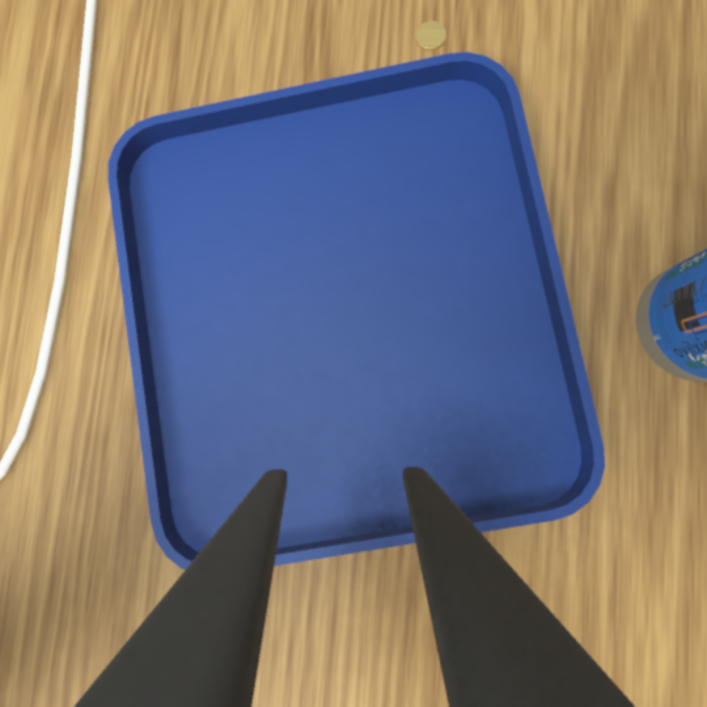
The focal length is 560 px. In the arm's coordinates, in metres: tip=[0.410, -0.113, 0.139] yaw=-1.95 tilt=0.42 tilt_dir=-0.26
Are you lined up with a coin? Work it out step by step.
Coin: pixel (431, 36)
Spot straight below the gripper: (361, 445)
Gap right in the picture ≈ 0.048 m
Gap up in the picture ≈ 0.242 m
Picture right, in the arm's axes = (cos(yaw), sin(yaw)) = (cos(-1.95), sin(-1.95)) = (-0.370, -0.929)
Picture up, in the arm's axes = (-sin(yaw), cos(yaw)) = (0.929, -0.370)
Move = gap right * picture right + gap up * picture up = 0.048 * (-0.370, -0.929) + 0.242 * (0.929, -0.370) = (0.207, -0.134) m
New position = tip + move = (0.410, -0.113) + (0.207, -0.134) = (0.617, -0.247) m
Distance to move = sqrt(0.207^2 + (-0.134)^2) = 0.247 m
Lined up (within 0.02 m)? 0.247 >= 0.02, so no
